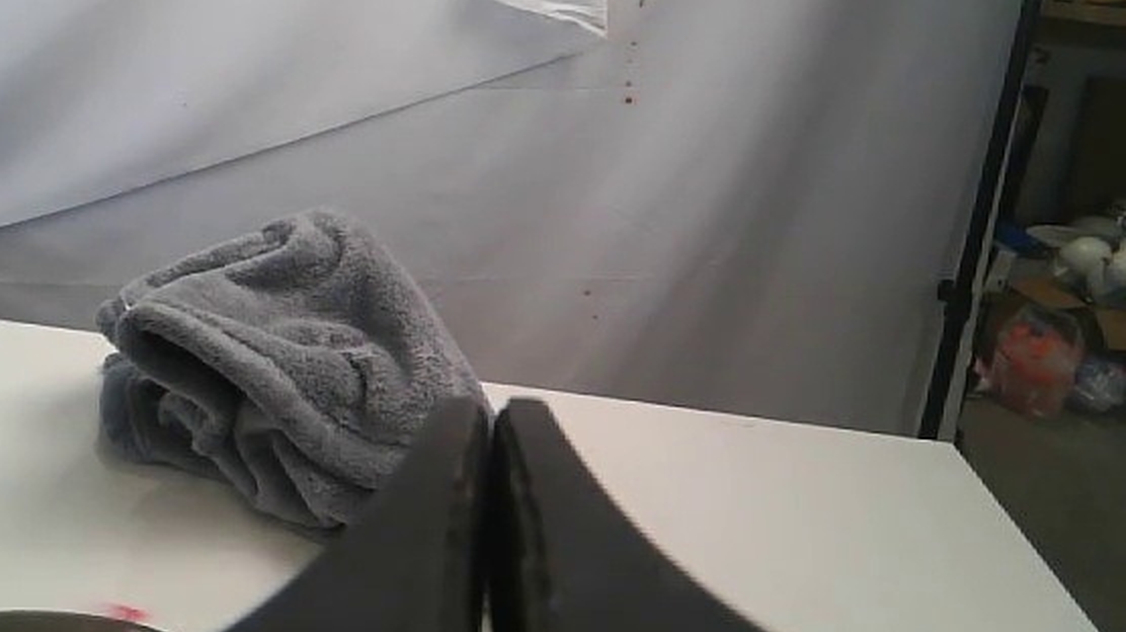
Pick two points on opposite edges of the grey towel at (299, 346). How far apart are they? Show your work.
True span ~ 17.0 cm
Edge pixels: (170, 464), (394, 261)
Span in pixels = sqrt((394 - 170)**2 + (464 - 261)**2) = 302 px
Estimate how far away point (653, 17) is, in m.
1.192
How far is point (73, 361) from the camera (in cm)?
68.5
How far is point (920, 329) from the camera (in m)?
1.292
